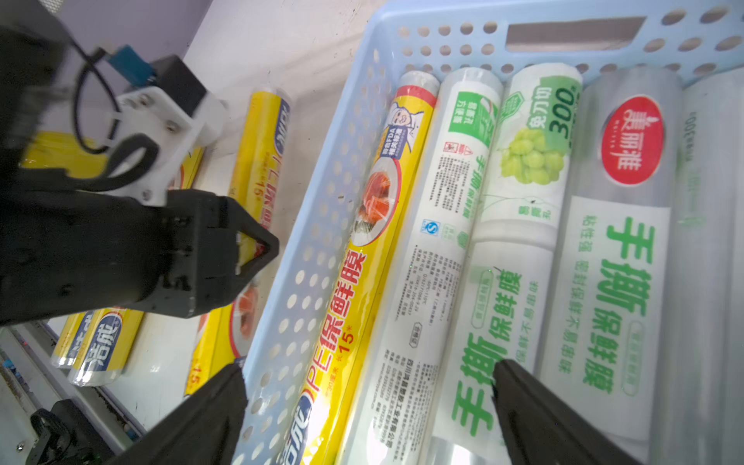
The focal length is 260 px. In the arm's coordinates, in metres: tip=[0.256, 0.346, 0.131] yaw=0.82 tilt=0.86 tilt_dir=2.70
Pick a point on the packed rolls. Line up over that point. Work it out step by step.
Packed rolls: pixel (464, 241)
Going straight down, the gripper lands at: (406, 358)
Gap right in the picture ≈ 0.039 m
Gap up in the picture ≈ 0.065 m
Picture right, in the arm's axes = (cos(yaw), sin(yaw)) = (cos(0.82), sin(0.82)) = (0.682, 0.731)
Picture up, in the arm's axes = (-sin(yaw), cos(yaw)) = (-0.731, 0.682)
Move = gap right * picture right + gap up * picture up = 0.039 * (0.682, 0.731) + 0.065 * (-0.731, 0.682) = (-0.021, 0.073) m
New position = tip + move = (0.256, 0.346) + (-0.021, 0.073) = (0.235, 0.419) m
Length of the move = sqrt((-0.021)^2 + 0.073^2) = 0.076 m
Lined up to begin with (within 0.02 m)? 0.076 >= 0.02, so no
